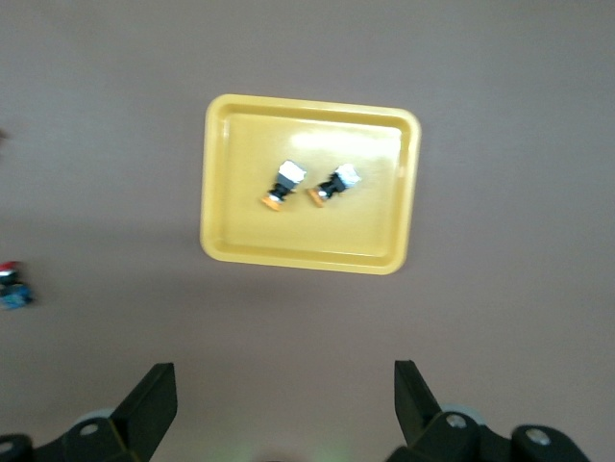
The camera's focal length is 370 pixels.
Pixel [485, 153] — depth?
Approximately 0.603m.

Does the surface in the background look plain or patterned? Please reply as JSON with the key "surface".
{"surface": "plain"}

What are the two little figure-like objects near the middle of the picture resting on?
They are resting in a yellow tray.

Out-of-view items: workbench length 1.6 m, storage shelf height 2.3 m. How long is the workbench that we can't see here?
The workbench is 1.6 m long.

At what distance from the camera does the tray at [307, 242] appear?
Approximately 0.632m.

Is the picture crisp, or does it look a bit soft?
A bit soft

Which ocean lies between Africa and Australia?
The Indian Ocean lies between Africa and Australia.

